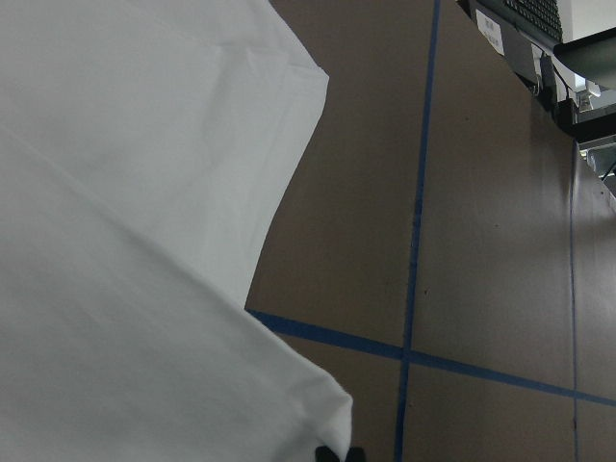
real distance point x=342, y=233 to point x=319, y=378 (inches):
5.6
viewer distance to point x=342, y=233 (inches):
12.9
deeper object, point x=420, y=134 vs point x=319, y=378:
point x=420, y=134
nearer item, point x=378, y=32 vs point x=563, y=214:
point x=378, y=32
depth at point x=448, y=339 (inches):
16.1
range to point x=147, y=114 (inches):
9.2
